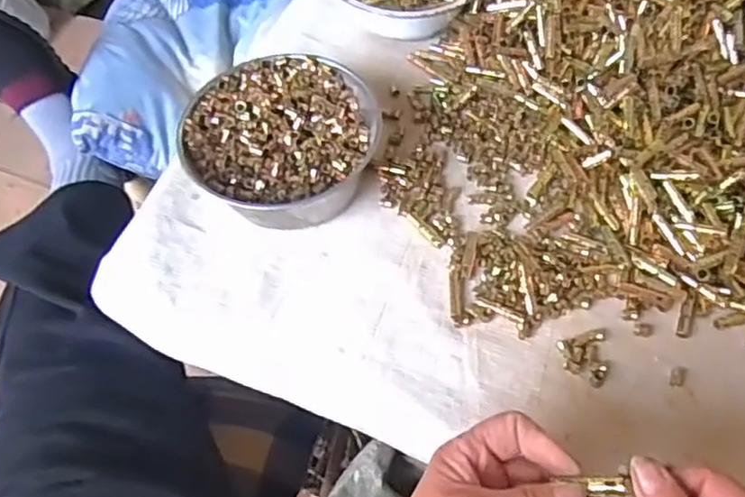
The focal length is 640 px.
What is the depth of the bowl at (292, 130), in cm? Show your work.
Edges: (176, 141), (380, 141)
Actual span ~ 17.5 cm
Span in the image = 380 - 176 = 204 px
Depth = focal length * actual span / span in the image = 640 * 17.5 / 204 = 54.9 cm
